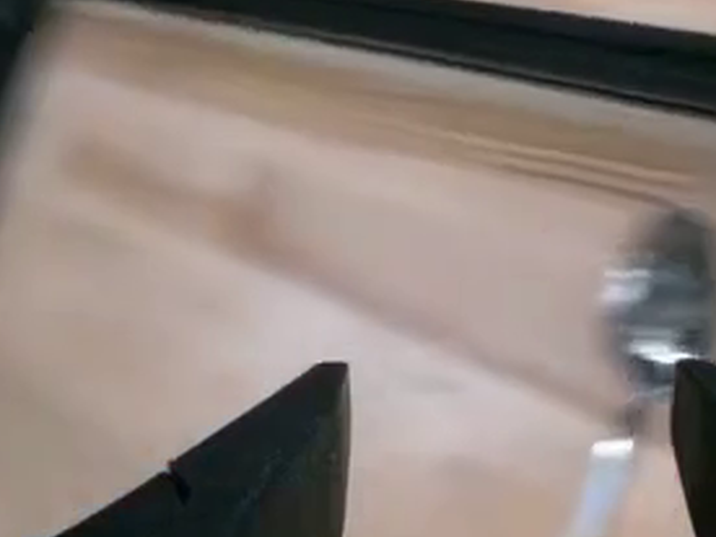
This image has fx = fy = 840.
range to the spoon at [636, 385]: 24.6 centimetres
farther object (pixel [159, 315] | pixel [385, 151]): pixel [159, 315]
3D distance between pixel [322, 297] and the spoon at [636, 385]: 12.8 centimetres
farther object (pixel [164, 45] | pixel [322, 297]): pixel [164, 45]
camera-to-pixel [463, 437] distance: 28.0 centimetres
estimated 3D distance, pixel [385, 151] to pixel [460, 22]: 5.6 centimetres
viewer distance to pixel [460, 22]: 30.2 centimetres
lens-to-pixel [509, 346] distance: 27.5 centimetres
